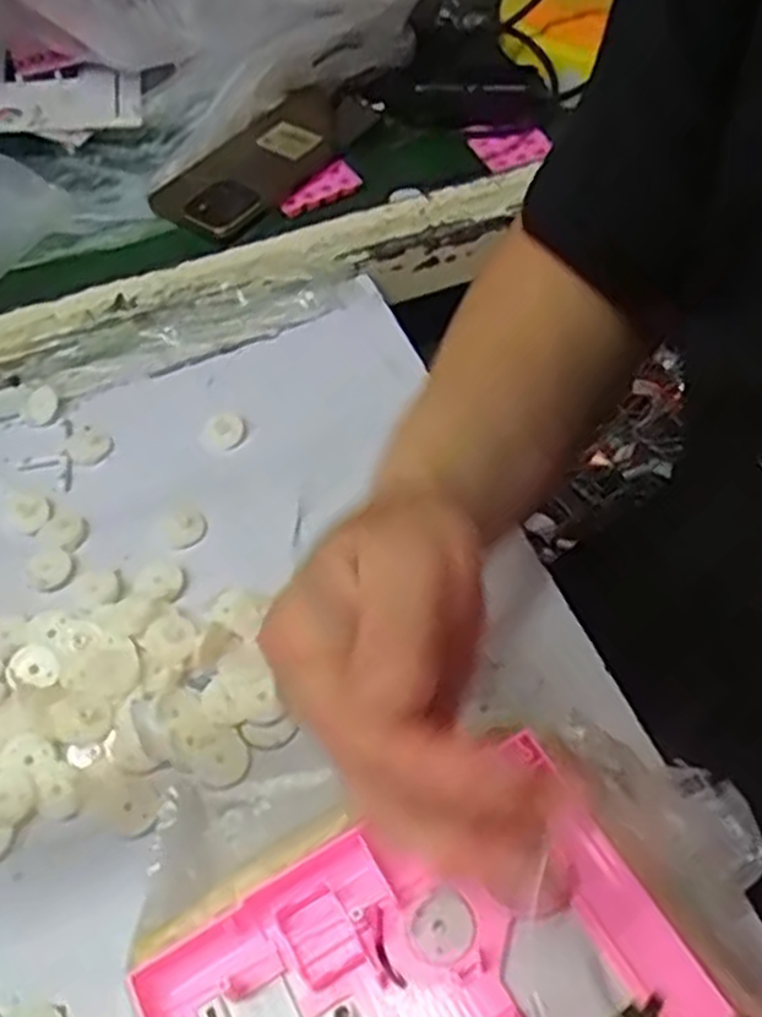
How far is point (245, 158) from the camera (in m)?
0.619
